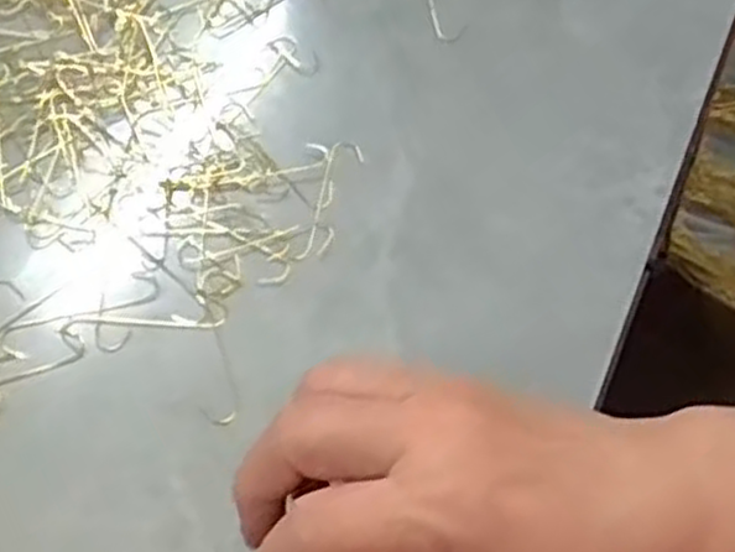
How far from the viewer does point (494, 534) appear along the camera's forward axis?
25.1 centimetres

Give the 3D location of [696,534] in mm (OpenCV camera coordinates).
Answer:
(90, 71, 267)

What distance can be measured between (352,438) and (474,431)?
0.034m

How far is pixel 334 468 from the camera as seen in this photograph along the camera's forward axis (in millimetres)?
266

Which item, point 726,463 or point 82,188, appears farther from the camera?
point 82,188

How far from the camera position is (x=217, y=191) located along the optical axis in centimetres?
38.4

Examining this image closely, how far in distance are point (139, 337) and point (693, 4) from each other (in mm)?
312

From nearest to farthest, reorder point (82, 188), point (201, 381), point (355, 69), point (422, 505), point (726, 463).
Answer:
point (422, 505) < point (726, 463) < point (201, 381) < point (82, 188) < point (355, 69)

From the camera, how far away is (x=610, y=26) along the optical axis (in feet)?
1.481

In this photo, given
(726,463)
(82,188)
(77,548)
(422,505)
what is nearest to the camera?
(422,505)

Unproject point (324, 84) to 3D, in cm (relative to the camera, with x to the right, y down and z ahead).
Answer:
(-1.9, -8.6, 41.8)

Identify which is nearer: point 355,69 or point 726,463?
point 726,463

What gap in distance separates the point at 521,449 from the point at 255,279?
139 millimetres

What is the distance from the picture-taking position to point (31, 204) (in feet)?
1.225

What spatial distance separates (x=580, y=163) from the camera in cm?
41.3

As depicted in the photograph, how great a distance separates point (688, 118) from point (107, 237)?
10.09 inches

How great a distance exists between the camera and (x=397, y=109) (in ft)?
1.356

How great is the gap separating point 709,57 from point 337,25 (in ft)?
0.559

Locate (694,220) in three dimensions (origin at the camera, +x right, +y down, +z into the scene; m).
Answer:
(0.232, -0.040, 0.685)

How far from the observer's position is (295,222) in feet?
1.249

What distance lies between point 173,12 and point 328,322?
0.176 meters

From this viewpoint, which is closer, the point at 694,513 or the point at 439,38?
the point at 694,513

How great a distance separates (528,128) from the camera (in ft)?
1.387
